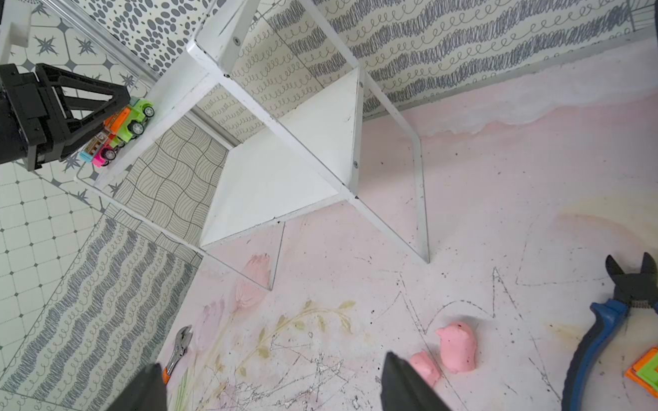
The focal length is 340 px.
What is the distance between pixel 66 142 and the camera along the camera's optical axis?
251 millimetres

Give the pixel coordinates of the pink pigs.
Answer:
[458,346]

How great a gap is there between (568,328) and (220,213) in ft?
1.38

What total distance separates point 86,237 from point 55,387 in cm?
28.6

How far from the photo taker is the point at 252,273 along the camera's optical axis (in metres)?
0.66

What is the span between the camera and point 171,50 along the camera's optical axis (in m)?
0.69

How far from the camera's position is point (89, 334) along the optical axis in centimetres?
66.3

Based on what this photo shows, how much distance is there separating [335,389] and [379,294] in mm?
123

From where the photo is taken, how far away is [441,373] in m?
0.38

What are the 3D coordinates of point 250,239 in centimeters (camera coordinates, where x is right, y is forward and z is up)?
(-17.8, 72.8, -6.9)

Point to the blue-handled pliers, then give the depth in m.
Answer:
(631,291), 0.315 m

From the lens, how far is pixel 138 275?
0.75 metres

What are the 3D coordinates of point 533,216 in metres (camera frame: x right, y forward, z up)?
(0.212, 0.405, -0.009)

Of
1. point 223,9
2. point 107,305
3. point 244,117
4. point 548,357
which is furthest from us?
point 244,117

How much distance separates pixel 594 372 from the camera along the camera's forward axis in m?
0.32

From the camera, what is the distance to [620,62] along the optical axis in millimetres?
432

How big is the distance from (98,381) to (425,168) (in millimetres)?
775

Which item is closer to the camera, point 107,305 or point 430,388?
point 430,388
